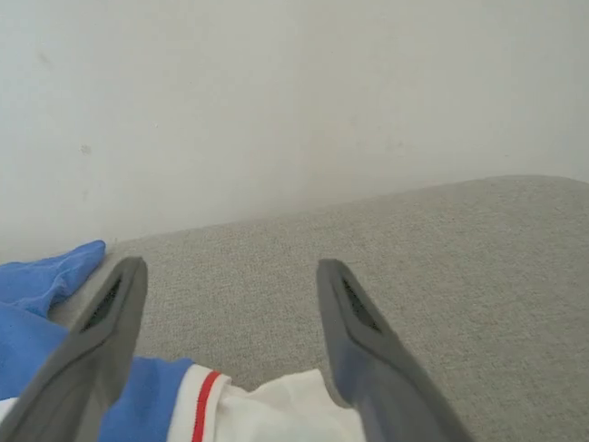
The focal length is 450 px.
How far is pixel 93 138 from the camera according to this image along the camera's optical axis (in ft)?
1.33

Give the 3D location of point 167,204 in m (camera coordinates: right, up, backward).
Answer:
(-0.134, 0.016, -0.459)

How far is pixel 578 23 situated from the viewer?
43.0 centimetres

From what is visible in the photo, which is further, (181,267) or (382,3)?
(382,3)

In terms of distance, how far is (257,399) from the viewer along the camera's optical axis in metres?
0.18

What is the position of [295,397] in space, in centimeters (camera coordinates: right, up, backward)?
(0.0, -7.3, -18.8)

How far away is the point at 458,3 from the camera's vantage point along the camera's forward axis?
1.315 ft

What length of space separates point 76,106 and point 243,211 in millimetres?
194

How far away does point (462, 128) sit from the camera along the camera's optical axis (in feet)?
1.54

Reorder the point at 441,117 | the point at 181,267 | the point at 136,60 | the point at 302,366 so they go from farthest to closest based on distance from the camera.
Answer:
the point at 441,117 → the point at 136,60 → the point at 181,267 → the point at 302,366

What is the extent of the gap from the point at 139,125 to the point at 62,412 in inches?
14.93

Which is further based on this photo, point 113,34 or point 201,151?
point 201,151

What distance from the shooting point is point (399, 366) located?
0.256 ft

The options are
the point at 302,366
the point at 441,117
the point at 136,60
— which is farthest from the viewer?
the point at 441,117

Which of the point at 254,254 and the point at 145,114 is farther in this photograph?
the point at 145,114

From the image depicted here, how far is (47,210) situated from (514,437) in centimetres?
43.7

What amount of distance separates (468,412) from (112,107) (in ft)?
1.18

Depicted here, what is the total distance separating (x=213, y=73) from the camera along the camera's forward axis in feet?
1.29

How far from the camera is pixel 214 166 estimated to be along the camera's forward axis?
444 mm

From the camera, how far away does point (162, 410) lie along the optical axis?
0.588 ft

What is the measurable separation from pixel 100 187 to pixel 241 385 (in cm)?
30.4

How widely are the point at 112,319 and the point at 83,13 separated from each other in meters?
0.35

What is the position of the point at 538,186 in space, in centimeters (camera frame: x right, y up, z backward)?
(18.7, 2.7, -37.6)
